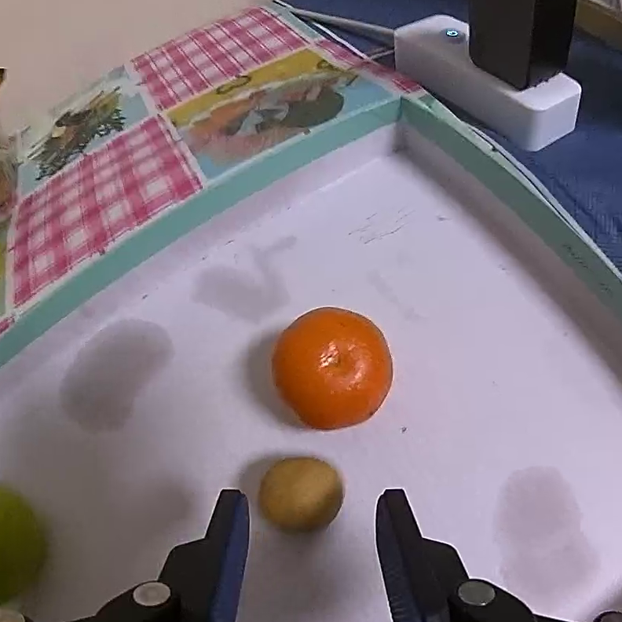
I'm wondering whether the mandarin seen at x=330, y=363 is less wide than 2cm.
No.
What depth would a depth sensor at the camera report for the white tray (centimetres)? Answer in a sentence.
The camera sees the white tray at a depth of 15.2cm.
